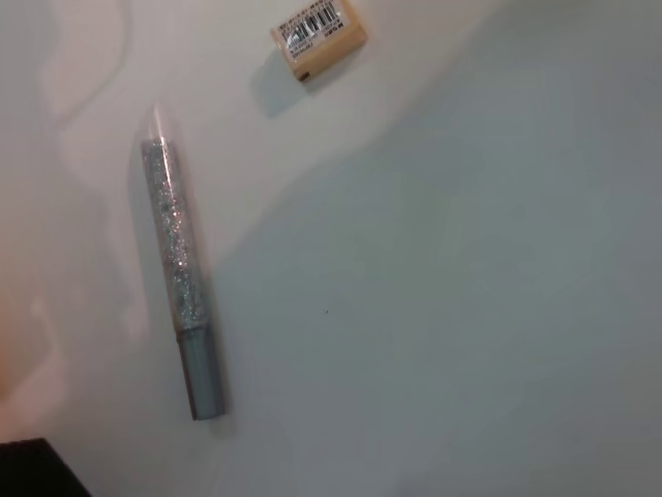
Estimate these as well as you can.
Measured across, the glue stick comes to 0.014 m.
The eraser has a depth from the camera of 0.240 m.
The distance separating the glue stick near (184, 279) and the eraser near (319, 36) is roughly 0.105 m.
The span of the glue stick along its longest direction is 0.131 m.
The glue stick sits 0.240 m from the camera.
